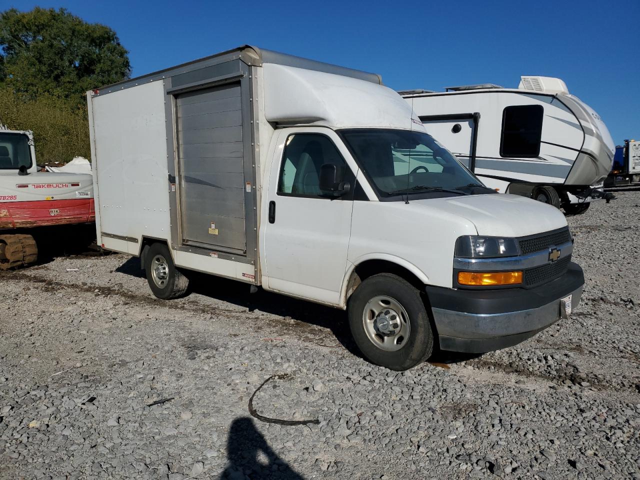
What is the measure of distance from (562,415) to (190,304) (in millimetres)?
4921

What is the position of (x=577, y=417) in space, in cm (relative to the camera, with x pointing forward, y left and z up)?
(390, -190, -131)

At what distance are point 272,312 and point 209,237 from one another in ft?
4.19

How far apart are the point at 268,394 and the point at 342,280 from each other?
1.26 meters

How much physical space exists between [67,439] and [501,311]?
3320 millimetres

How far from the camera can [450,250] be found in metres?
4.14

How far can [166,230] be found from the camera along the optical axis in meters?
6.91

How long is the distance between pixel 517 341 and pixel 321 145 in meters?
2.55

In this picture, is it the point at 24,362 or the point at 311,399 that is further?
the point at 24,362

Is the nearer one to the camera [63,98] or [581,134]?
[581,134]

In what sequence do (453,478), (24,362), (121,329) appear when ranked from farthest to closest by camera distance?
(121,329)
(24,362)
(453,478)

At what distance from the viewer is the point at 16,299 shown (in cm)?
773

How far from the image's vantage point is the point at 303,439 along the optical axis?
3699mm

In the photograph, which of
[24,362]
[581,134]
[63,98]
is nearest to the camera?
[24,362]

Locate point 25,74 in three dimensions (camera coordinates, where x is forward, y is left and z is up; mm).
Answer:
(36844, 20610, 11555)

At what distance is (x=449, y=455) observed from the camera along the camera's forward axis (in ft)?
11.4

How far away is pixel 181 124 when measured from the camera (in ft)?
21.5

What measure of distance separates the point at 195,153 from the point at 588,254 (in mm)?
7264

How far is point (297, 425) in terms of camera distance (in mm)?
3881

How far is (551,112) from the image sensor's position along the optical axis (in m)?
12.4

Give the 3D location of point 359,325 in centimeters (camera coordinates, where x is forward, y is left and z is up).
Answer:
(484, -36, -79)

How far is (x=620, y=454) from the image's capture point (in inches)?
135

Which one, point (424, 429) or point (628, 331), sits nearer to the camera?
point (424, 429)
